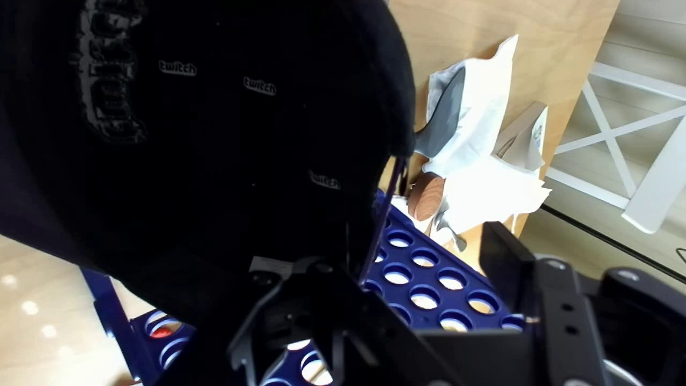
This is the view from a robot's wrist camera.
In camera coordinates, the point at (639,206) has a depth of 1.080 meters.
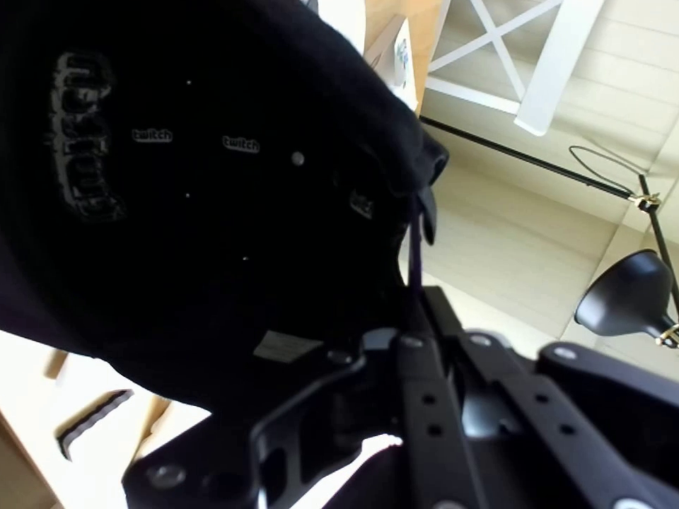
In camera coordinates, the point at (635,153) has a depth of 1.483 meters.
